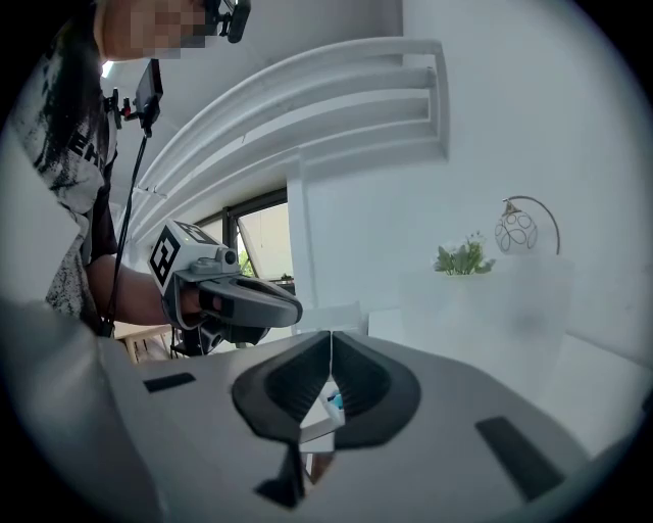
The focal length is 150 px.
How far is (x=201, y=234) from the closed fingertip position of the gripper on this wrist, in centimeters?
19.8

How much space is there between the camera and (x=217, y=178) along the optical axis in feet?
3.890

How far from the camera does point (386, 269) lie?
811mm

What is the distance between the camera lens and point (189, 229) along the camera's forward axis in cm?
15.7

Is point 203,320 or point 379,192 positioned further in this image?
point 379,192

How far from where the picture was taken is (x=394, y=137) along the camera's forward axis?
0.799 m

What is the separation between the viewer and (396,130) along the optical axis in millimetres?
794

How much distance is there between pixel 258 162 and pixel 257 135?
0.210 metres

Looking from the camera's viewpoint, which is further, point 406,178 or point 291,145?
point 291,145

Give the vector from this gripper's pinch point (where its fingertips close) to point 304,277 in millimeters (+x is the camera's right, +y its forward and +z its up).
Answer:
(-136, 791, -53)

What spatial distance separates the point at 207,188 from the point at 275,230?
0.844 m

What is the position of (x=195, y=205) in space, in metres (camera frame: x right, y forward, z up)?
(-1.385, 1.258, 0.556)

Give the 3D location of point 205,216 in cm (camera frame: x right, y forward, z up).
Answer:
(-149.1, 153.9, 52.4)

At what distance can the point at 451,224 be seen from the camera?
0.714 m

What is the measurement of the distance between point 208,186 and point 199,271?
5.569 feet

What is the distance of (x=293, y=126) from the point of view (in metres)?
0.852

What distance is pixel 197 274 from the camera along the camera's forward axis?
132 millimetres

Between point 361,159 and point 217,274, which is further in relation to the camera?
point 361,159

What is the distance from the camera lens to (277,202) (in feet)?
4.353

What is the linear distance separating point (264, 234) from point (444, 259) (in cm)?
149.3

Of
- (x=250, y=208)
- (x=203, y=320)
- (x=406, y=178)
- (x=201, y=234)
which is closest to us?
(x=203, y=320)

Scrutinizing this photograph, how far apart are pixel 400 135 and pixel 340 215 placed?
683 millimetres

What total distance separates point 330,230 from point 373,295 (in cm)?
45.2

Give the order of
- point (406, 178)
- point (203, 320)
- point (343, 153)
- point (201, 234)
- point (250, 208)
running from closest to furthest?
point (203, 320) → point (201, 234) → point (406, 178) → point (343, 153) → point (250, 208)

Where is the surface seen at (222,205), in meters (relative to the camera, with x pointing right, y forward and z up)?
(-1.124, 1.401, 0.568)

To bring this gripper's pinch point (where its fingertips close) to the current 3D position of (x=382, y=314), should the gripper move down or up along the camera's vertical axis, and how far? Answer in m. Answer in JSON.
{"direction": "down", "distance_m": 0.233}

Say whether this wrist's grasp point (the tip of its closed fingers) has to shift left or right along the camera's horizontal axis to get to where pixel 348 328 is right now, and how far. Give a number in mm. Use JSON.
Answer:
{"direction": "right", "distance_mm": 107}
